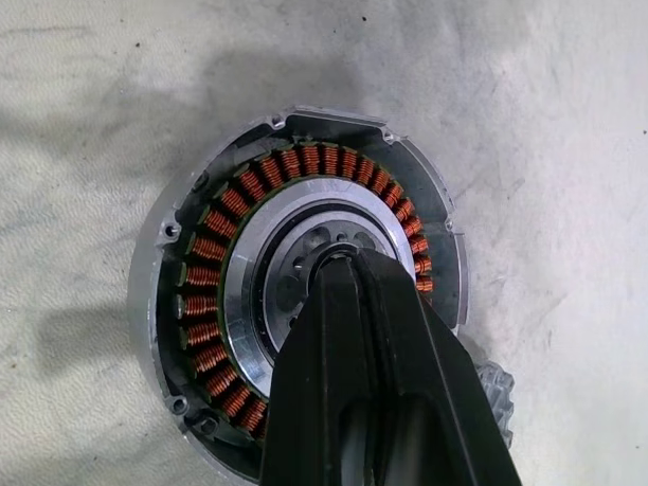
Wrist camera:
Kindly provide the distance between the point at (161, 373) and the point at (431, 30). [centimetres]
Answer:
15 centimetres.
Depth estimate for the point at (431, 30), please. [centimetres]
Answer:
16 centimetres.
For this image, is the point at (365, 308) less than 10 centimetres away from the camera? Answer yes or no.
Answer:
Yes.
